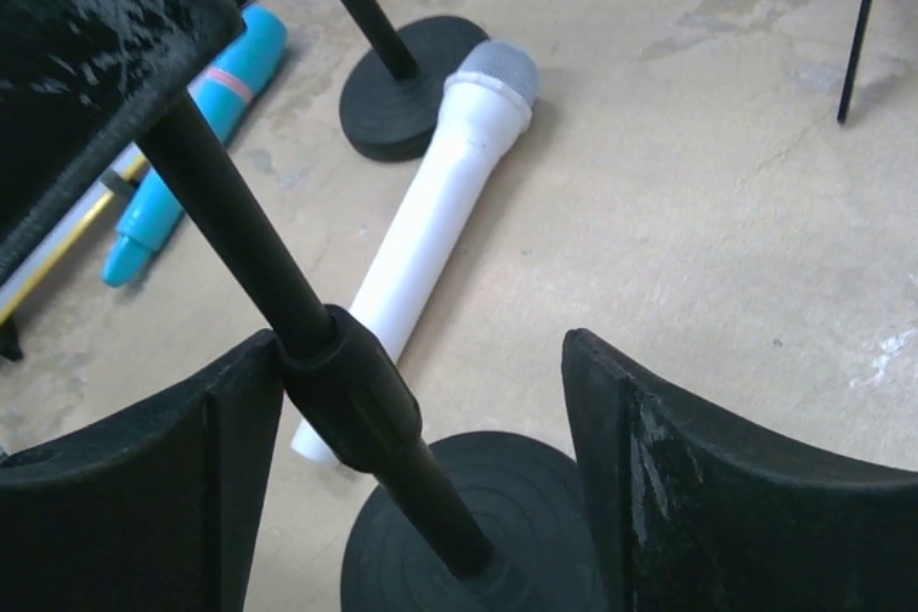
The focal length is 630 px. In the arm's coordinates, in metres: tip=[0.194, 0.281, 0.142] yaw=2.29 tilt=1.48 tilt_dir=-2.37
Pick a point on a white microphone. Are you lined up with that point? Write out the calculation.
White microphone: at (484, 113)
Where the gripper would land if lowered vertically: (424, 342)
Offset right in the picture ≈ -0.014 m, after correcting for the viewing angle (in raw pixels, the point is right of the landing spot)
Offset up in the picture ≈ 0.171 m
Picture right, in the arm's axes = (cos(yaw), sin(yaw)) = (cos(2.29), sin(2.29)) = (-0.659, 0.752)
Picture up, in the arm's axes = (-sin(yaw), cos(yaw)) = (-0.752, -0.659)
Move = offset right × picture right + offset up × picture up = -0.014 × (-0.659, 0.752) + 0.171 × (-0.752, -0.659) = (-0.119, -0.123) m
Target = tip + move = (0.194, 0.281) + (-0.119, -0.123) = (0.075, 0.158) m
Length of the move = √((-0.119)² + (-0.123)²) = 0.171 m
Lined up (within 0.02 m)? 0.171 ≥ 0.02, so no
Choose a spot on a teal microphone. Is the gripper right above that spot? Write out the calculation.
Teal microphone: at (239, 73)
Where the gripper would land if lowered vertically: (424, 342)
Offset right in the picture ≈ -0.204 m
Offset up in the picture ≈ 0.308 m
Picture right, in the arm's axes = (cos(yaw), sin(yaw)) = (cos(2.29), sin(2.29)) = (-0.659, 0.752)
Picture up, in the arm's axes = (-sin(yaw), cos(yaw)) = (-0.752, -0.659)
Move = offset right × picture right + offset up × picture up = -0.204 × (-0.659, 0.752) + 0.308 × (-0.752, -0.659) = (-0.097, -0.356) m
Target = tip + move = (0.194, 0.281) + (-0.097, -0.356) = (0.097, -0.075) m
Length of the move = √((-0.097)² + (-0.356)²) = 0.369 m
Lined up (within 0.02 m)? 0.369 ≥ 0.02, so no
